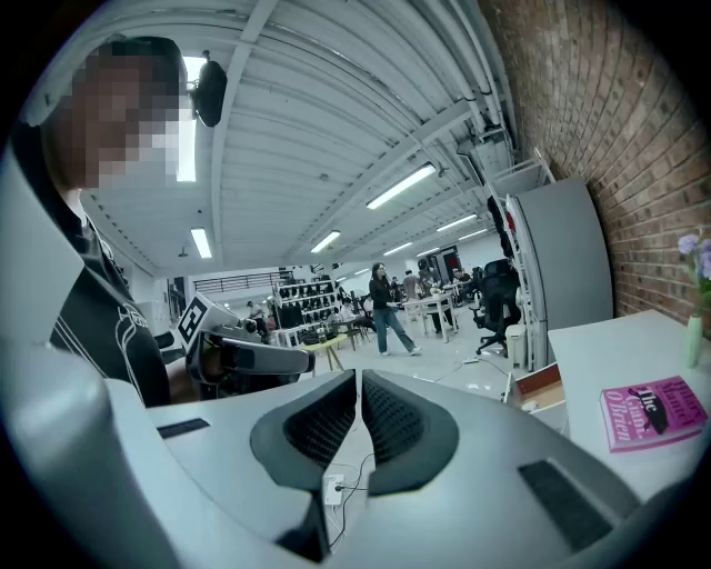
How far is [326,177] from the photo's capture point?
233.1 cm

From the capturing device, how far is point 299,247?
4.227 m

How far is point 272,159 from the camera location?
1.748m

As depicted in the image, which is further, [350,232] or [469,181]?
[350,232]

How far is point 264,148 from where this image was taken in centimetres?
155.0

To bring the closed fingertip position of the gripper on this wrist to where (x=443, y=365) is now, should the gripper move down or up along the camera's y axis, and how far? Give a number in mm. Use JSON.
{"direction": "down", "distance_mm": 1012}

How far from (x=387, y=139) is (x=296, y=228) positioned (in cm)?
264.6

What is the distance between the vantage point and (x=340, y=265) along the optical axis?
4.822m

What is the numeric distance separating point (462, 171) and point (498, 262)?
235.3 centimetres

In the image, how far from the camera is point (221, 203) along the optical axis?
2.123m

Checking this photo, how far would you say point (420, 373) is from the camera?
196.7 cm

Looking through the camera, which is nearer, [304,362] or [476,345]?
[304,362]

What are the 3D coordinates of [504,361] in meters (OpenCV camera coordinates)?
(1.744, 0.896, 1.503)

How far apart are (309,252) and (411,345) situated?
143.88 inches

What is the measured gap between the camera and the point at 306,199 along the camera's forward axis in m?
2.753

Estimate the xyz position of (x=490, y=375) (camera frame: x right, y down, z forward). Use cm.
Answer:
(143.9, 96.4, 140.6)

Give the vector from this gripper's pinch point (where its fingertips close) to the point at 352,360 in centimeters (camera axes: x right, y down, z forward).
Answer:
(-8.6, 135.5, 290.2)

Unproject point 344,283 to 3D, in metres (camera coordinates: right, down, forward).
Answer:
(-0.371, -0.064, 4.874)

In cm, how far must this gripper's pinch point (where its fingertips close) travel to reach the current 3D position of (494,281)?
225.0

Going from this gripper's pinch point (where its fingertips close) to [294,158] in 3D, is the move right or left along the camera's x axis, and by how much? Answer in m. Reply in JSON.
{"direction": "left", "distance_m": 0.832}

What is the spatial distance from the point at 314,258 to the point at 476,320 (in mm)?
4151

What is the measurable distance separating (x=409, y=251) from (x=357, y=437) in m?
4.748

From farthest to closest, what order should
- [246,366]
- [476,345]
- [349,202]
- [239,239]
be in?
[239,239] > [349,202] > [476,345] > [246,366]

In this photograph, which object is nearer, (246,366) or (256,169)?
(246,366)

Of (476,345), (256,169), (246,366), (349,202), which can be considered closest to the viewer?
(246,366)

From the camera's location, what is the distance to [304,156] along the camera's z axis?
1.853m

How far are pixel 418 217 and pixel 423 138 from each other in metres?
2.821
